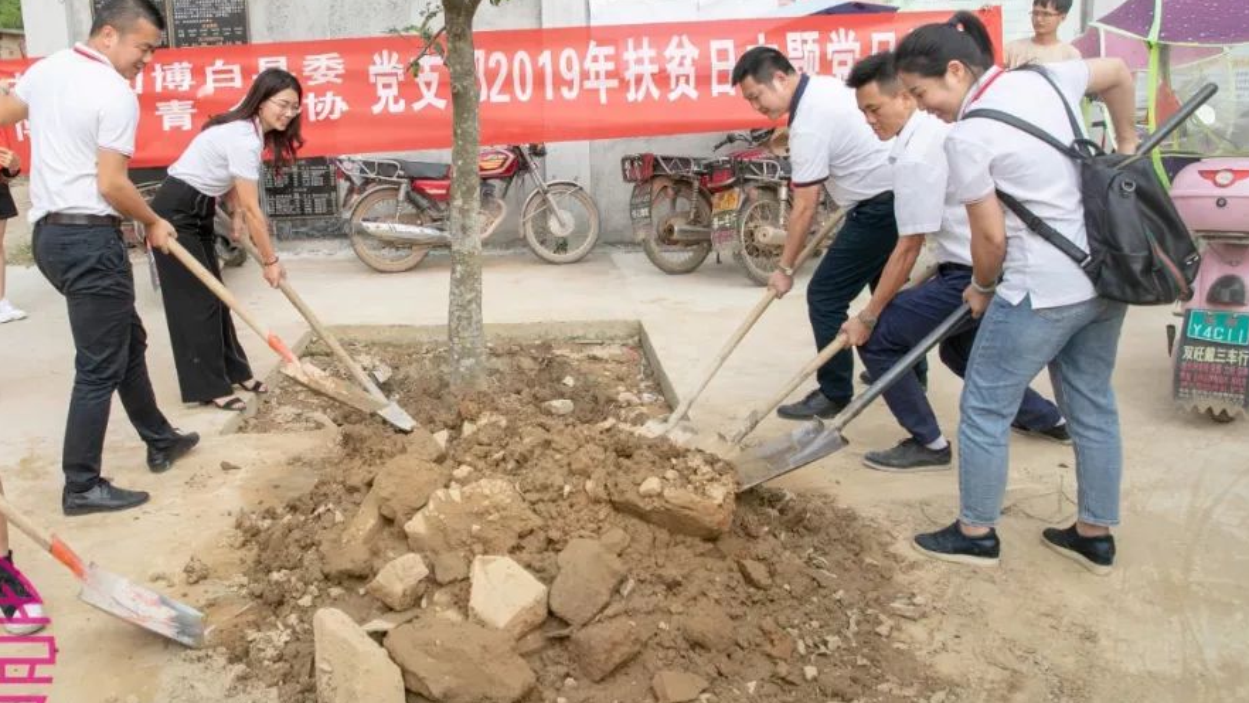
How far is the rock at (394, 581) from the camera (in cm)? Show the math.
Edge pixels: (420, 554), (383, 605)
Physical span ~ 17.8 cm
Span in pixels = sqrt((420 - 383)**2 + (605 - 554)**2) = 63 px
Focal length ~ 970 px
Distance = focal length * physical span / span in pixels = 970 * 17.8 / 63 = 274.1 cm
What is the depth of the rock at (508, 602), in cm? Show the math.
Edge pixels: (514, 559), (514, 639)
Physical span ~ 21.0 cm
Span in pixels = 639 - 559 = 80 px
Distance = focal length * physical span / span in pixels = 970 * 21.0 / 80 = 254.6 cm
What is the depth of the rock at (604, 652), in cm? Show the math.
Edge pixels: (576, 665), (643, 625)
Physical span ~ 20.0 cm
Span in pixels = sqrt((643 - 576)**2 + (665 - 625)**2) = 78 px
Distance = focal length * physical span / span in pixels = 970 * 20.0 / 78 = 248.7 cm
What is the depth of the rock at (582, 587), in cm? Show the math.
Edge pixels: (581, 537), (581, 626)
Physical span ~ 24.0 cm
Span in pixels = 626 - 537 = 89 px
Distance = focal length * physical span / span in pixels = 970 * 24.0 / 89 = 261.6 cm
